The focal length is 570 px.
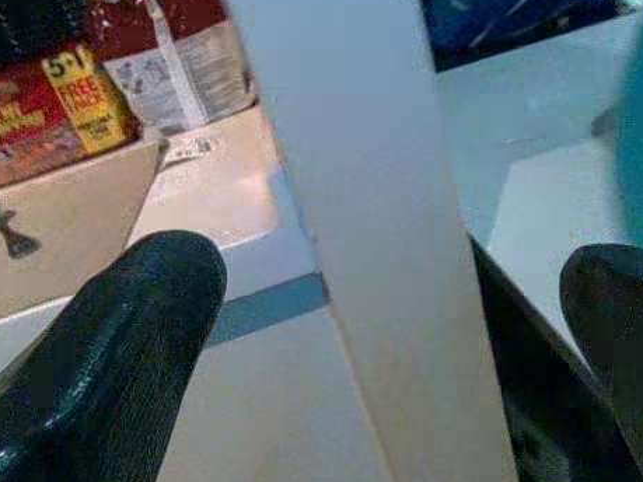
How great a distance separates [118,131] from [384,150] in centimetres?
43.7

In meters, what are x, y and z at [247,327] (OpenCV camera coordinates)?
(-0.046, 0.054, 0.360)

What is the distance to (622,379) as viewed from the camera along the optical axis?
0.279ft

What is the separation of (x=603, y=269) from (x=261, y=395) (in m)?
0.326

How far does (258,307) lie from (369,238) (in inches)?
3.18

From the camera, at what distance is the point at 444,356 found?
0.386 metres

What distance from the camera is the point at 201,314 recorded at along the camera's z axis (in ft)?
0.307

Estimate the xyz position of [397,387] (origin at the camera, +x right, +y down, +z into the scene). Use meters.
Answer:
(0.052, 0.100, 0.394)

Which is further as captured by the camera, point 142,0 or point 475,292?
point 142,0

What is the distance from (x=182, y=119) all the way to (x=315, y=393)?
1.205 ft

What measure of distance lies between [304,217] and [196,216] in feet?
0.296

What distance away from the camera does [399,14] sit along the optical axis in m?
0.282

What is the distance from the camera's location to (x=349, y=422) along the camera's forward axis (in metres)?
0.407

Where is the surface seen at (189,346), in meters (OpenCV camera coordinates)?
(-0.020, 0.016, 0.090)

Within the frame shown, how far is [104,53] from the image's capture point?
0.611m

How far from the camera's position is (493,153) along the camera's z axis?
22.09 inches

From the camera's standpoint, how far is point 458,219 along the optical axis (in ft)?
1.115

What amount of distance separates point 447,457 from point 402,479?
0.039 metres

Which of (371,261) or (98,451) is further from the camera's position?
(371,261)

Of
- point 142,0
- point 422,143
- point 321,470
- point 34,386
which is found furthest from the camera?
point 142,0

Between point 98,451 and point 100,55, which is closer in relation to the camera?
point 98,451

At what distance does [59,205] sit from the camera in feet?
1.658

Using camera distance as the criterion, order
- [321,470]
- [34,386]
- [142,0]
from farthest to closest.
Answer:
[142,0] → [321,470] → [34,386]
